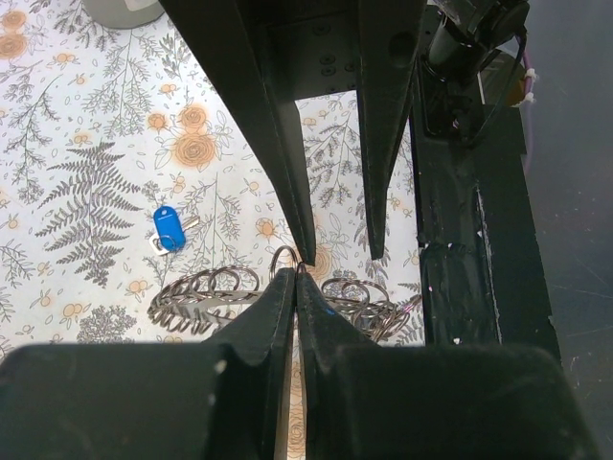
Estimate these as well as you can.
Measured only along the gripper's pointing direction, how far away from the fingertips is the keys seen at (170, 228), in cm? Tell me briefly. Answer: 15.2 cm or so.
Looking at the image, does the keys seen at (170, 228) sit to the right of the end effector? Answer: No.
